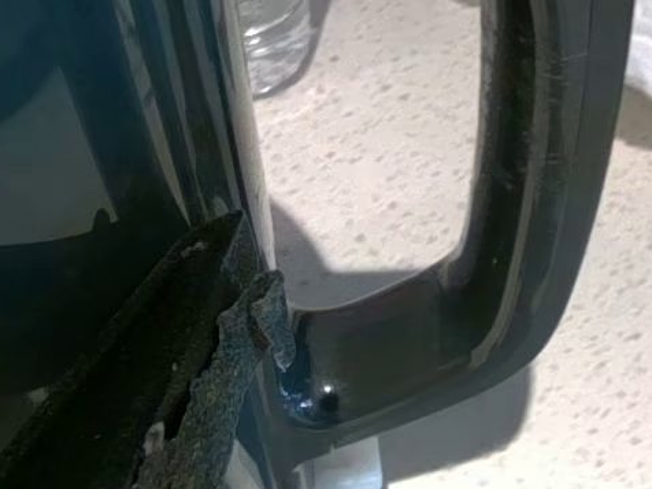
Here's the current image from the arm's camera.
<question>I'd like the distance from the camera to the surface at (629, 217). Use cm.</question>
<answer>31.9 centimetres.</answer>
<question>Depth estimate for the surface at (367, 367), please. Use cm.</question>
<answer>17.7 centimetres.</answer>
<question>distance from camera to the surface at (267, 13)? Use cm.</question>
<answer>33.5 centimetres.</answer>
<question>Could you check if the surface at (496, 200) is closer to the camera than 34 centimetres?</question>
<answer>Yep.</answer>
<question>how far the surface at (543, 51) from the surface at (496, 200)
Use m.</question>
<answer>0.034 metres.</answer>
